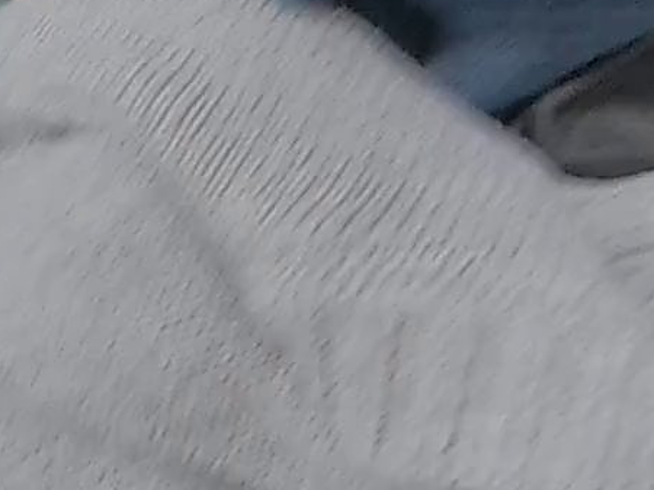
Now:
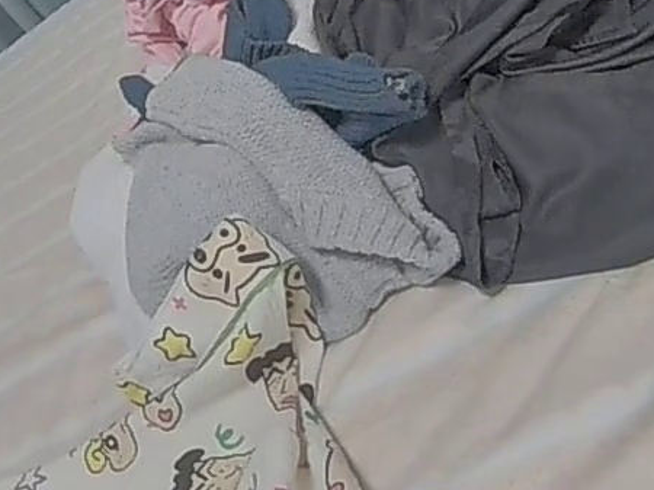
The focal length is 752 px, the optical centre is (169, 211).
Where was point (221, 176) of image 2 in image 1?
[82, 229]
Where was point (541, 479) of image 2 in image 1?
out of view
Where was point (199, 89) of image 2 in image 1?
out of view
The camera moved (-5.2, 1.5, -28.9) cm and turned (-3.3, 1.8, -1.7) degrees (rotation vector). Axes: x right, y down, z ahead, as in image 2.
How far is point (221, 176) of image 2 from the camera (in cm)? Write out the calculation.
Same point in image 1: (82, 229)
Lens distortion: small
Corrected for the turn = (82, 229) rotated by (3.3, -1.8, 1.7) degrees = (58, 183)
Shift in x = 58 − 221 = -163 px
Pixels from centre = 58 − 169 = -111 px
Depth = (focal length × move right − pixels from centre × move ahead) ÷ shift = (752 × (-5.2) − (-111) × (-28.9)) ÷ (-163) = (-3910.4 − 3207.9) ÷ (-163) = -7118.3 ÷ (-163) = 43.7 cm
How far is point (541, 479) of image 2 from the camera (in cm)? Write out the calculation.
Same point in image 1: out of view, so can't triangulate
Depth ≈ 28.5 cm
